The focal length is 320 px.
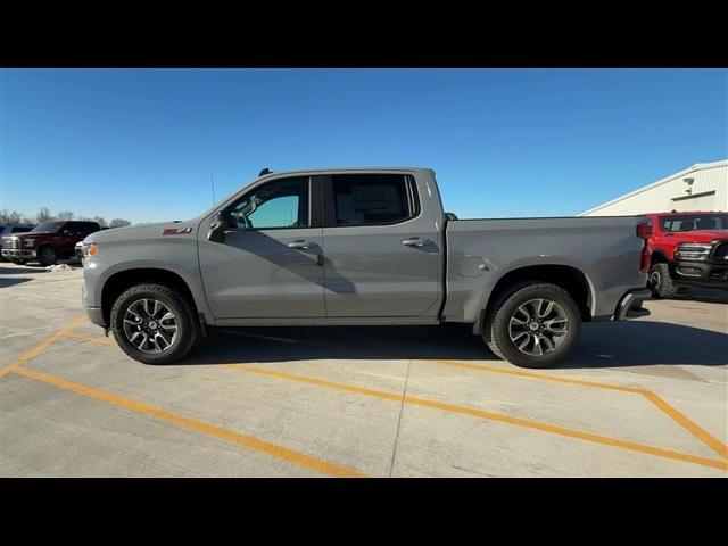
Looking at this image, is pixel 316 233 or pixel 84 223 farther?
pixel 84 223

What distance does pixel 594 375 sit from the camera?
3238 mm

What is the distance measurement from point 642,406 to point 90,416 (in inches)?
176

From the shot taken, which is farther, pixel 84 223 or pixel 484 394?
pixel 84 223

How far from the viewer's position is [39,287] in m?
8.66

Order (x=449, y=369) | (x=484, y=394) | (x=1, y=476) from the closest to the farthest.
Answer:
(x=1, y=476) < (x=484, y=394) < (x=449, y=369)

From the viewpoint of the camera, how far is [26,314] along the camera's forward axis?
5.77m

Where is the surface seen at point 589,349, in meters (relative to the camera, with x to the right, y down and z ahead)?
(2.76, 0.94, 3.97)

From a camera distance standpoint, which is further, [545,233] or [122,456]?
[545,233]

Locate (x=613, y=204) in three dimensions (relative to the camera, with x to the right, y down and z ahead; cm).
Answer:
(2427, -669, 3152)

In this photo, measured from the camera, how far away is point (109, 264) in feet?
11.1

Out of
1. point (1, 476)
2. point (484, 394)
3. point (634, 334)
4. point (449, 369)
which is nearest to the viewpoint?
point (1, 476)

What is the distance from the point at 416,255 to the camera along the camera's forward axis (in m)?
3.32

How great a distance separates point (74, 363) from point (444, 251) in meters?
4.24

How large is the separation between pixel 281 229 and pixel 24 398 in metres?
2.71

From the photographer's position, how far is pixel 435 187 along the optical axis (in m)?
3.48

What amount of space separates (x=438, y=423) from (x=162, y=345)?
299 cm

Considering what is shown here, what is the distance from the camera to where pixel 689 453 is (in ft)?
6.94

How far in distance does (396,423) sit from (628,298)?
2.71 meters

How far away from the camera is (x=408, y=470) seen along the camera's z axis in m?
1.95

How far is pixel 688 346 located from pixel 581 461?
11.6 feet

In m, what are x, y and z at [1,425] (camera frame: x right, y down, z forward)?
(-2.75, 1.16, 2.46)

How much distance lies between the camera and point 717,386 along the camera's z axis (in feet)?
10.1
